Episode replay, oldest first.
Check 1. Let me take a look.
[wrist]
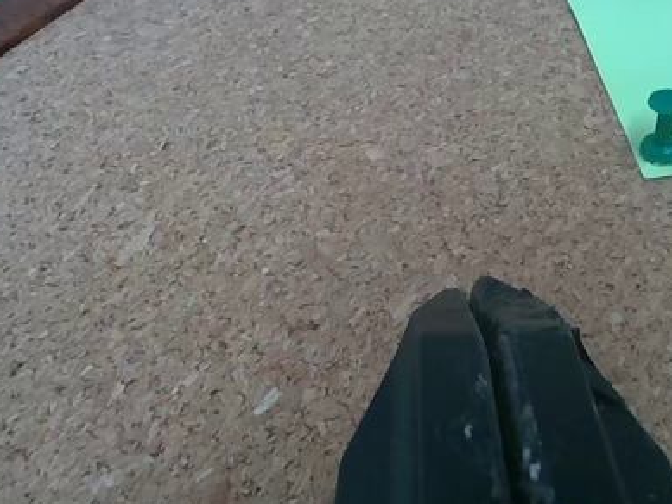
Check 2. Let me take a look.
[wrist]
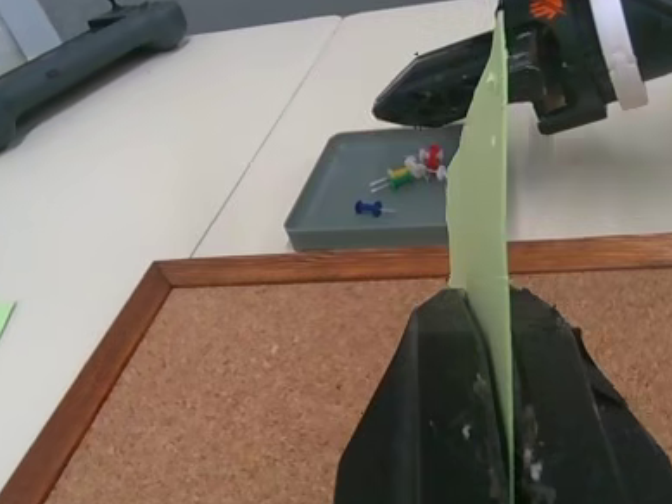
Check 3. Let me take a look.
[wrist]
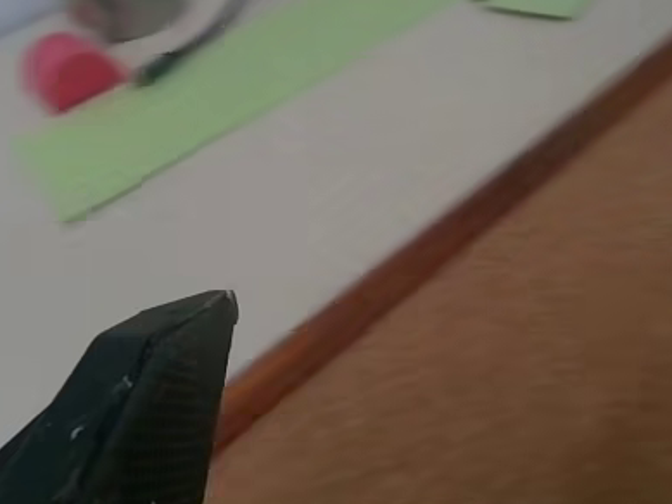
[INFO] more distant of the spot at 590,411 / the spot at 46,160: The spot at 46,160
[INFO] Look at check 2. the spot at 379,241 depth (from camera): 31.3 cm
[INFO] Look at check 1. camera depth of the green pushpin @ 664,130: 11.8 cm
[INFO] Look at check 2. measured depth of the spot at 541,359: 7.1 cm
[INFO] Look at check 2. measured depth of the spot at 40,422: 29.1 cm
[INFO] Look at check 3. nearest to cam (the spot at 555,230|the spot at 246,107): The spot at 555,230
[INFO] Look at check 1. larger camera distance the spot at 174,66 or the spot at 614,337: The spot at 174,66
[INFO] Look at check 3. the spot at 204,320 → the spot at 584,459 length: 12.1 cm
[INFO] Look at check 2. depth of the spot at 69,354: 32.2 cm
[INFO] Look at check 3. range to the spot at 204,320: 9.1 cm
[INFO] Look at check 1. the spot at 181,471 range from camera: 9.8 cm
